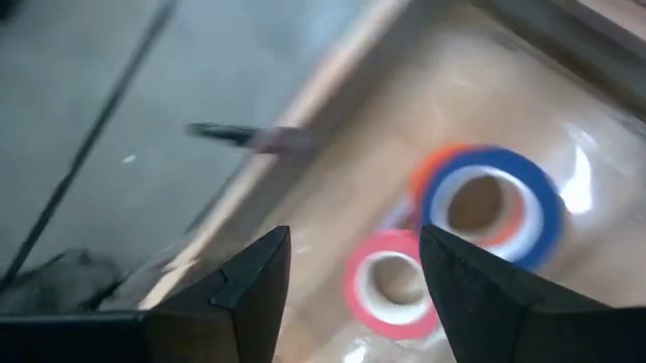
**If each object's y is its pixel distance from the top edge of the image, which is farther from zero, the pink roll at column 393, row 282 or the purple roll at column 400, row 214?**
the pink roll

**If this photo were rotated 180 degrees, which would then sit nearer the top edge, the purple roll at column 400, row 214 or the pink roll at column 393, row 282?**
the pink roll

